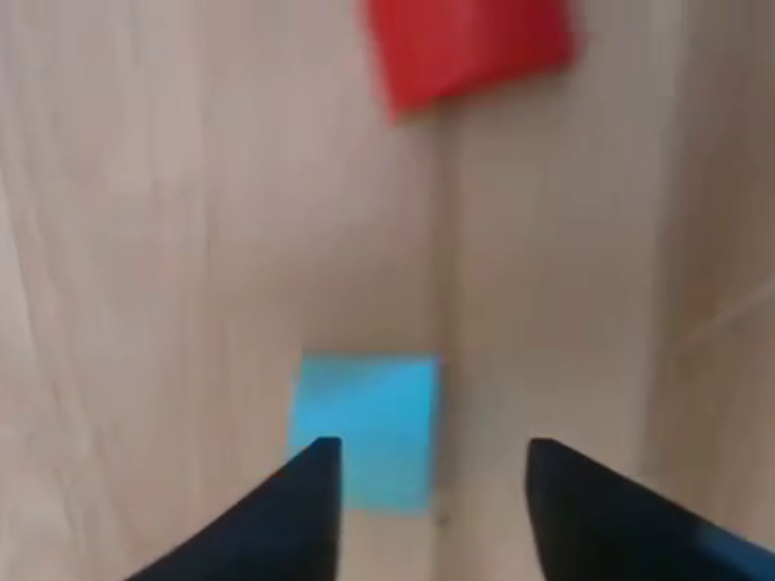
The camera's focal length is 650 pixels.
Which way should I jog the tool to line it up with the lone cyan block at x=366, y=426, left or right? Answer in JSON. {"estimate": "left"}
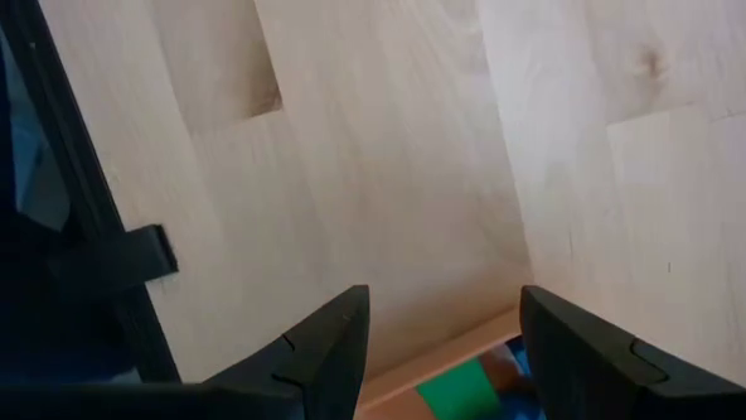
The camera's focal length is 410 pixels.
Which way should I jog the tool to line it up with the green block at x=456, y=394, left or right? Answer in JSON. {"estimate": "right"}
